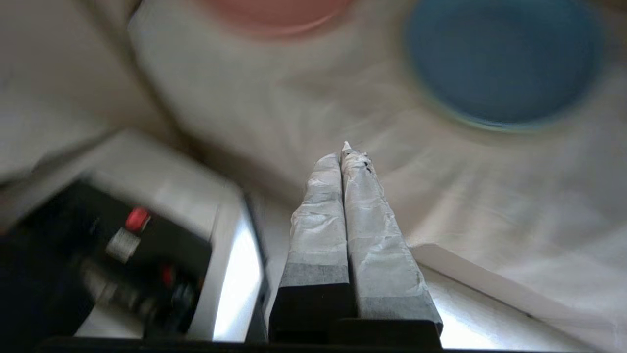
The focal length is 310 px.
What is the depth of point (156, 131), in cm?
55.8
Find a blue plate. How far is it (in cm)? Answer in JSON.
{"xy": [503, 53], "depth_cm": 33.3}
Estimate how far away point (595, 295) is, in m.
0.402
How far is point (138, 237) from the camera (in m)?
0.504
